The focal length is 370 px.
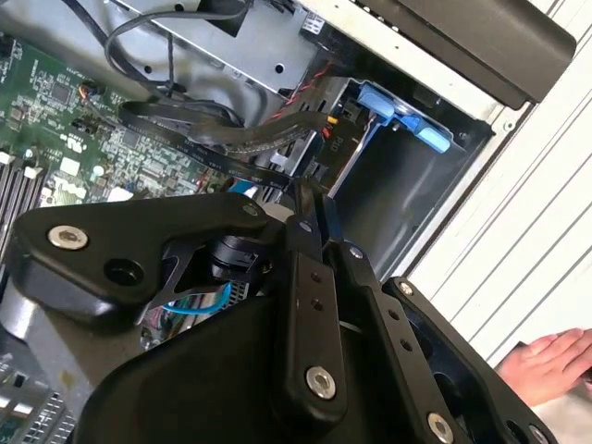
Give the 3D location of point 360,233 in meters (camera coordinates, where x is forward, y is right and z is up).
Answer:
(0.245, 0.044, -0.009)

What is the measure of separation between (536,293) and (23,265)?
466mm

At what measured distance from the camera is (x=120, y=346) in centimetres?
6.8

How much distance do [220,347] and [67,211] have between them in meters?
0.043

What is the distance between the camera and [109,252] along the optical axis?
73 millimetres

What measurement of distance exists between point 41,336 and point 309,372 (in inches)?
1.99

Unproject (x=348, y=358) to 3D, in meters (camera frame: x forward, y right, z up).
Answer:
(0.083, 0.012, -0.031)

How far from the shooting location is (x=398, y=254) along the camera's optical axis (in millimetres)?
192

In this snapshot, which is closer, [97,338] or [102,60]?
[97,338]

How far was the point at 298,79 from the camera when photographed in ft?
0.702

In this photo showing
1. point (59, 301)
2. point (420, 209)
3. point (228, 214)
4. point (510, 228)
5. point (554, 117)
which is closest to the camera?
point (59, 301)

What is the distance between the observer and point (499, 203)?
1.164ft

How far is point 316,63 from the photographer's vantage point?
0.692 feet

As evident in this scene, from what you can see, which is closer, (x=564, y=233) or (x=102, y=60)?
(x=102, y=60)

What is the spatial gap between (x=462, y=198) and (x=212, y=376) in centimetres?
15.0

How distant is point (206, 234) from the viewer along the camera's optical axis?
0.320 feet

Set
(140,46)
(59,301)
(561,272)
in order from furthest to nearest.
(561,272) → (140,46) → (59,301)

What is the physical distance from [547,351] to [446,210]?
532mm

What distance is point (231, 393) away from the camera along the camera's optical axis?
0.211ft

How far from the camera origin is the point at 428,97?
0.544 ft

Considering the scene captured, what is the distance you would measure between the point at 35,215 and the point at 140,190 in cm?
25.9

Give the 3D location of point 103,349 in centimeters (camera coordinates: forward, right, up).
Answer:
(6.6, -3.5, -2.3)

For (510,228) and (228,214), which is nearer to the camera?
(228,214)
